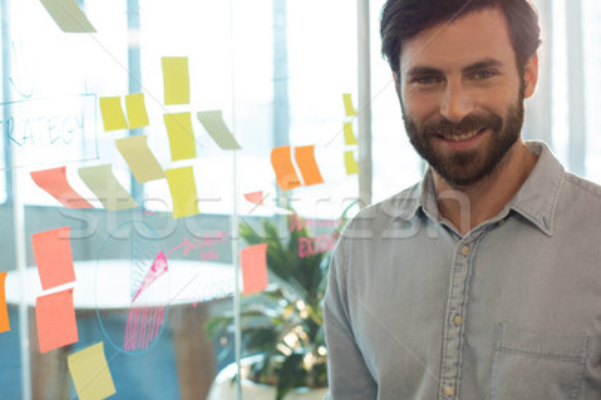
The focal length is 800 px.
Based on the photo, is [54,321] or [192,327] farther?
[192,327]

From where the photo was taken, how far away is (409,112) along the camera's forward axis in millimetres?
960

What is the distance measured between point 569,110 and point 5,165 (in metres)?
1.25

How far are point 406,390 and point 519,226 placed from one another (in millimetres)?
226

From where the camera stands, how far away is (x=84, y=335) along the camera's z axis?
3.77 feet

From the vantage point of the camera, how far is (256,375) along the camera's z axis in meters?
1.52

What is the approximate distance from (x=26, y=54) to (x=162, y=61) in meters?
0.26

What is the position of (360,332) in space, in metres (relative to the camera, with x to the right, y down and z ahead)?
(0.07, 0.16, 0.97)

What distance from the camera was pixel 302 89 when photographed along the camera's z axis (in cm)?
157

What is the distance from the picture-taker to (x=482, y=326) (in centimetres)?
88

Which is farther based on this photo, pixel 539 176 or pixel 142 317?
pixel 142 317

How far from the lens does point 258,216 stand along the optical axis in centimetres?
151

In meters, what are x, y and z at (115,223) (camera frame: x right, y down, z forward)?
(-0.28, 0.04, 1.19)

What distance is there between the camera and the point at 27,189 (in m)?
1.05

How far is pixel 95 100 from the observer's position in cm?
115

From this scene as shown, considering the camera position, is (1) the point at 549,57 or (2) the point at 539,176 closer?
(2) the point at 539,176

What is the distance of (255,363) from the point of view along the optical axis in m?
1.52

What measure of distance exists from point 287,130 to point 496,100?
0.67 metres

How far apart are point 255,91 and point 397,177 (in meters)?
0.54

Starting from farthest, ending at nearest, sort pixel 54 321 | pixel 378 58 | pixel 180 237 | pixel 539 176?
pixel 378 58 → pixel 180 237 → pixel 54 321 → pixel 539 176

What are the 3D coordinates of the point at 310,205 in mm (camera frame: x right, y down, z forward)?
(19, 12, 1638)

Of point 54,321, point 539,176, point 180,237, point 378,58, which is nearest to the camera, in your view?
point 539,176

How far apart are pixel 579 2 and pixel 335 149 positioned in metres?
0.60
